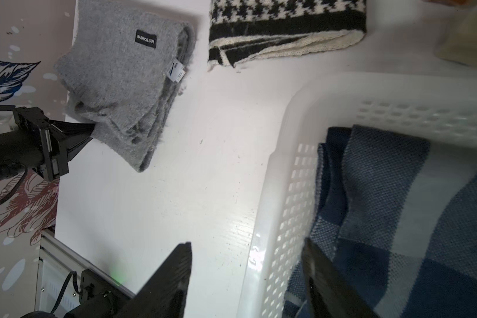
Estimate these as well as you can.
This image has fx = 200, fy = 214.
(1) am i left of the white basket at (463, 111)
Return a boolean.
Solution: True
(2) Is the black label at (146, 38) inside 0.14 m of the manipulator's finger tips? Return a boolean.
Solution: False
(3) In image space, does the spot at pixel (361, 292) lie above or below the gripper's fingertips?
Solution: Below
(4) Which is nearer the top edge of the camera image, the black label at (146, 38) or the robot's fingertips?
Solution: The black label at (146, 38)
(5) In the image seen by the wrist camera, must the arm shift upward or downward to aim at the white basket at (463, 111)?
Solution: Up
